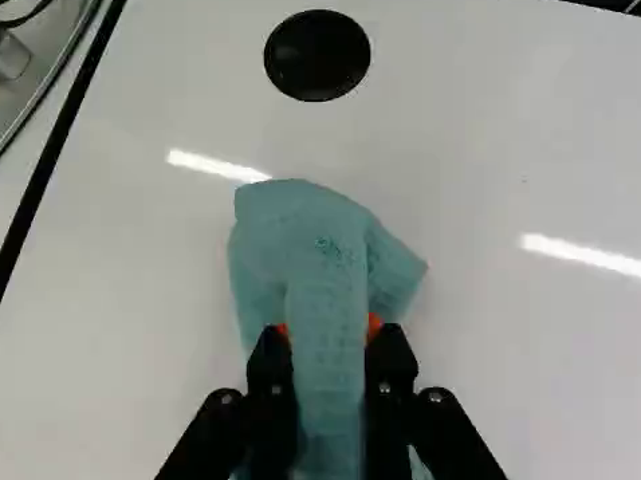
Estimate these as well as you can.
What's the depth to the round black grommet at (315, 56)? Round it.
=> 27 centimeters
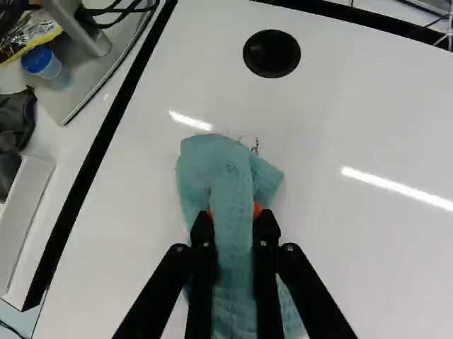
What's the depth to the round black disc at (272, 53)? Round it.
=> 26 centimeters
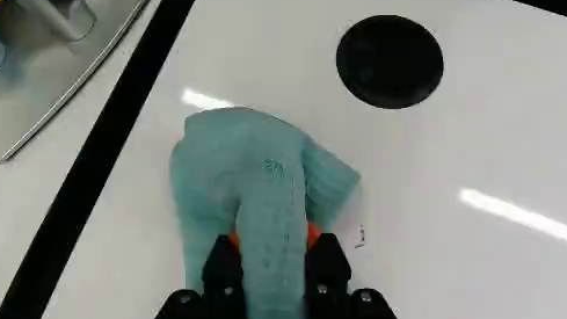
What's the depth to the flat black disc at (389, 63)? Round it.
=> 23 centimeters
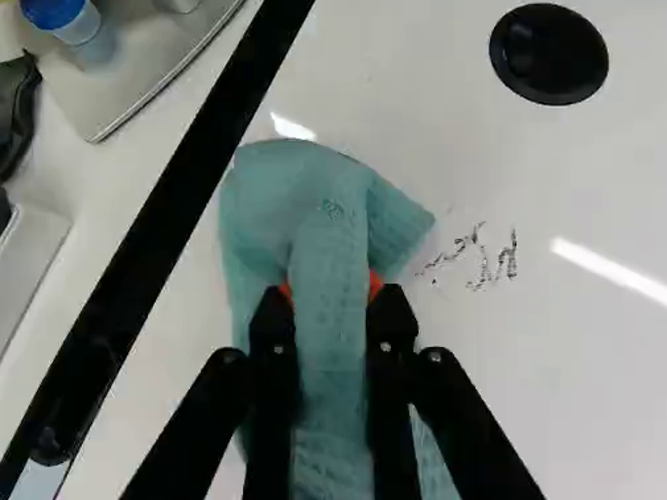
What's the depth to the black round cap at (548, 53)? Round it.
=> 23 centimeters
